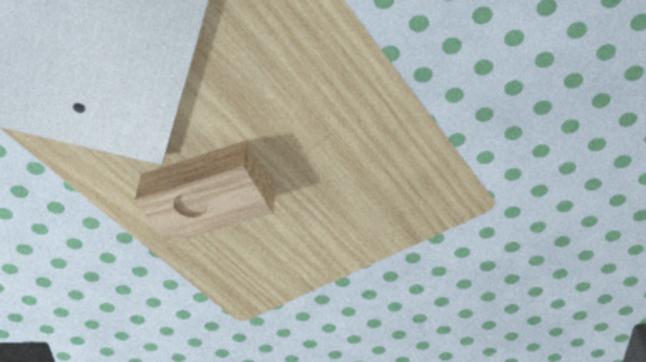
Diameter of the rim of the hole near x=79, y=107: 0.7 cm
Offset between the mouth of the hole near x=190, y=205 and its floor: 0.4 cm
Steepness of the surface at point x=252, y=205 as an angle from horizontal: 0 degrees
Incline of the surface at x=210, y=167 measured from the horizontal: 90 degrees
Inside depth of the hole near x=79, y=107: 0.5 cm
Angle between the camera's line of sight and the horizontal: 47 degrees
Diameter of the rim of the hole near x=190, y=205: 2.0 cm
